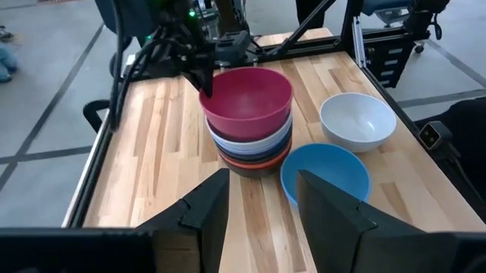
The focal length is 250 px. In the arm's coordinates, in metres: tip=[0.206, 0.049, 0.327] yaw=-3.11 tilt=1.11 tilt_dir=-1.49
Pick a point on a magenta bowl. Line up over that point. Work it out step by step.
Magenta bowl: at (247, 102)
Where the gripper would land: below the image
Offset right in the image ~ -0.026 m
Offset up in the image ~ 0.303 m
Image right, in the arm's axes = (cos(yaw), sin(yaw)) = (cos(-3.11), sin(-3.11)) = (-1.000, -0.032)
Image up, in the arm's axes = (-sin(yaw), cos(yaw)) = (0.032, -1.000)
Move = offset right * image right + offset up * image up = -0.026 * (-1.000, -0.032) + 0.303 * (0.032, -1.000) = (0.036, -0.302) m
New position = tip + move = (0.206, 0.049) + (0.036, -0.302) = (0.242, -0.253) m
Distance to move = sqrt(0.036**2 + (-0.302)**2) = 0.304 m
Lined up already (within 0.02 m)? 0.304 >= 0.02, so no
